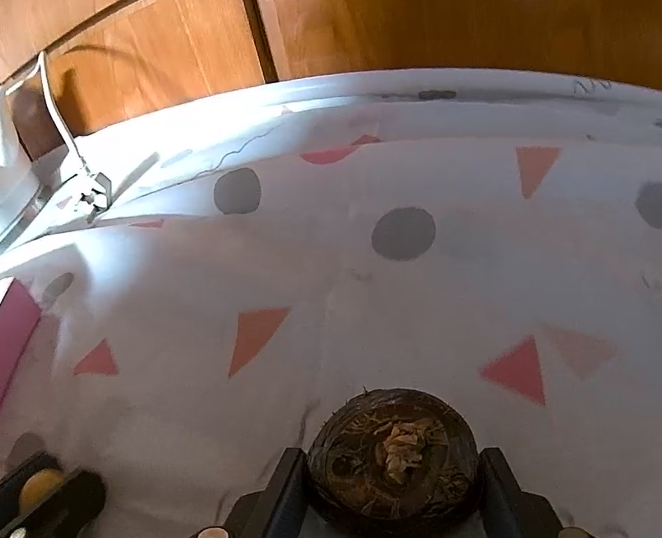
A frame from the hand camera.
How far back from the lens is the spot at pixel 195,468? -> Around 12.9 centimetres
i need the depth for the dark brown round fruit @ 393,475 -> Around 9.3 centimetres
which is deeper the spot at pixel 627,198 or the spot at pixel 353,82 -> The spot at pixel 353,82
